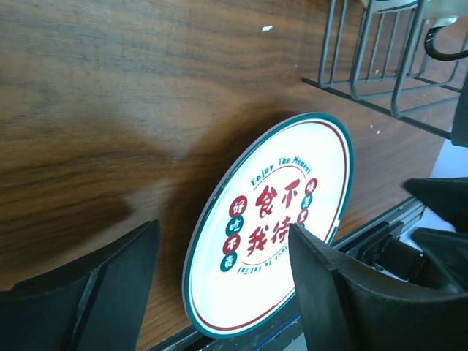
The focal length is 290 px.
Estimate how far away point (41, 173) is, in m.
0.120
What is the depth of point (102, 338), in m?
0.083
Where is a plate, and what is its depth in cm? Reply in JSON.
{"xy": [293, 175], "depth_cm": 24.5}
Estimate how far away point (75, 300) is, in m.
0.069
